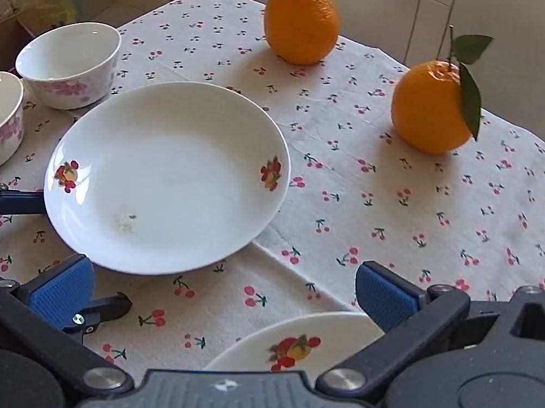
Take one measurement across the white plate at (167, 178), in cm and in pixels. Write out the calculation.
Actual size ≈ 17.8 cm
Edges: (45, 202), (288, 155)
Size in the image = √((288 - 45)² + (202 - 155)²) = 248 px
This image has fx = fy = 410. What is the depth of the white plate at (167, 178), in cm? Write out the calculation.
Depth = focal length · actual size / size in the image = 410 · 17.8 / 248 = 29.4 cm
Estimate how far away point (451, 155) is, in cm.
33.4
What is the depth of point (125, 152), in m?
0.338
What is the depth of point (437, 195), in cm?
30.6
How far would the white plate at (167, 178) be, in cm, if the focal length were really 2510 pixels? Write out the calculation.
Depth = focal length · actual size / size in the image = 2510 · 17.8 / 248 = 180.2 cm
